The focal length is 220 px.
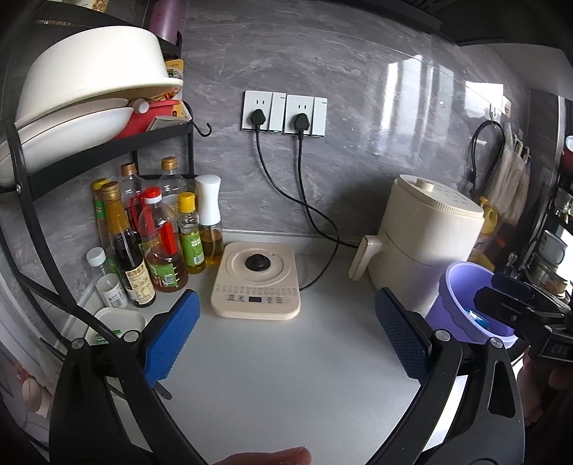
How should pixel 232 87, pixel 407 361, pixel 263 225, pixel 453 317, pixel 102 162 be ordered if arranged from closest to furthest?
pixel 407 361
pixel 102 162
pixel 453 317
pixel 232 87
pixel 263 225

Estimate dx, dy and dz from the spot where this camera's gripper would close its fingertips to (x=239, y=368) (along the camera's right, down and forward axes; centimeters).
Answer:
(-7.4, 18.6, 16.3)

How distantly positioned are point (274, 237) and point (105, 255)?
40.1 centimetres

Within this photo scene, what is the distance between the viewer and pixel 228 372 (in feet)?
0.93

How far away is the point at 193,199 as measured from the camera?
40.3cm

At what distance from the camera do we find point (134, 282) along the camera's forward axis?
324 millimetres

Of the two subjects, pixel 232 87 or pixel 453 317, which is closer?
pixel 453 317

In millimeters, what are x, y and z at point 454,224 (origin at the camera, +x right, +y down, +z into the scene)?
(299, -9, 306)

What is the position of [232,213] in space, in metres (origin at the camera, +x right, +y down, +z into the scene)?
(-0.131, -0.041, 0.534)

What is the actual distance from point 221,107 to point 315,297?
455 millimetres

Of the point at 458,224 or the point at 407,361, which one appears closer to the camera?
the point at 407,361

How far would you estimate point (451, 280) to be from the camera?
313 mm

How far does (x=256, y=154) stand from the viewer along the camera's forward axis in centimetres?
46.5

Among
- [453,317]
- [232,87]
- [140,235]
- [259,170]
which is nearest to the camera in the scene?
[453,317]

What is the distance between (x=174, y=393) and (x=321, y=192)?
51.0cm

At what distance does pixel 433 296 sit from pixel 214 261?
0.51m

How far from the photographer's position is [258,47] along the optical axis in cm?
34.0

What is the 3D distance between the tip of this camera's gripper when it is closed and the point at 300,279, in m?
0.37

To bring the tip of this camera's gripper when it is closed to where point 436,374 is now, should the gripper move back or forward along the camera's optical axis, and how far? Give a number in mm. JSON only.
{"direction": "back", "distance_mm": 85}

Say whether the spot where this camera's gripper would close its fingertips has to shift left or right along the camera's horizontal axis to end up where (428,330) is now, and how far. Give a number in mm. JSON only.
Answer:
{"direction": "right", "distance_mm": 58}

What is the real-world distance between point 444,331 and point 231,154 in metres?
0.48

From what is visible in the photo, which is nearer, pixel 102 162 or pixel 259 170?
pixel 102 162

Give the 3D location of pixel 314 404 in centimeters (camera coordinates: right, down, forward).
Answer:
(4.2, 26.0, 24.8)

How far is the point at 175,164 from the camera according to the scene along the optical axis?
39.9 cm

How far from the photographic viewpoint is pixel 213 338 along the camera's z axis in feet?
1.10

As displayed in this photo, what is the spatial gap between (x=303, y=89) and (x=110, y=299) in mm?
577

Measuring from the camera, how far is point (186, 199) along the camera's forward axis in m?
0.39
